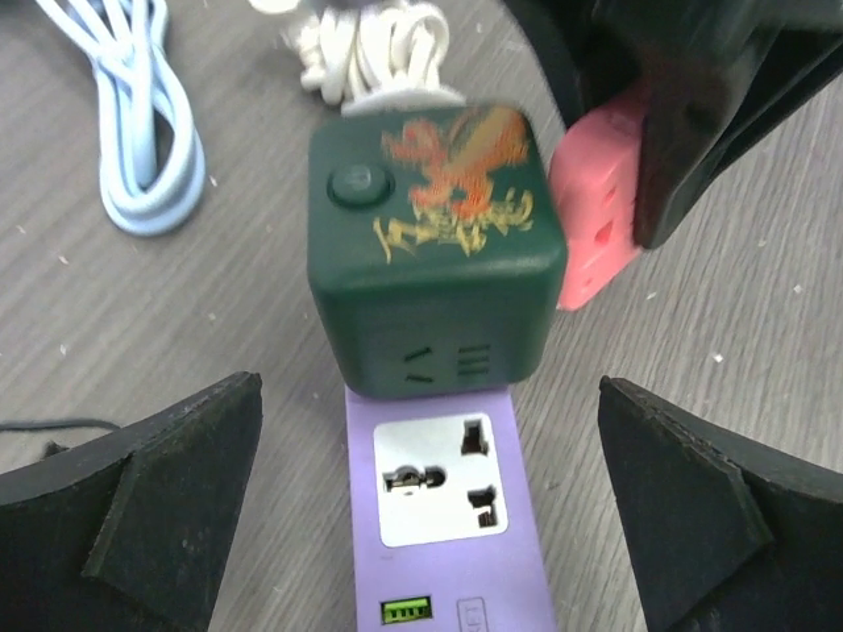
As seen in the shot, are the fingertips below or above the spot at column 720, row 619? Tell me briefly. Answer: The fingertips appear above the spot at column 720, row 619 in the shot.
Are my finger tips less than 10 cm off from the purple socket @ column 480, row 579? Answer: Yes.
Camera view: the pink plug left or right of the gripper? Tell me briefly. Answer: Right, that's it.
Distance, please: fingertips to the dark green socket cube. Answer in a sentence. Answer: It measures 4.4 cm.
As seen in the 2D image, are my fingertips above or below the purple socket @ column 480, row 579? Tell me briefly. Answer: The fingertips appear above the purple socket @ column 480, row 579 in the 2D image.
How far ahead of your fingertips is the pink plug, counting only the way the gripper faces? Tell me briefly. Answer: 3.8 cm or so.
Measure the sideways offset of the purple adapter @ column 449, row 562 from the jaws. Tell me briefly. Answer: Approximately 0.5 cm right.
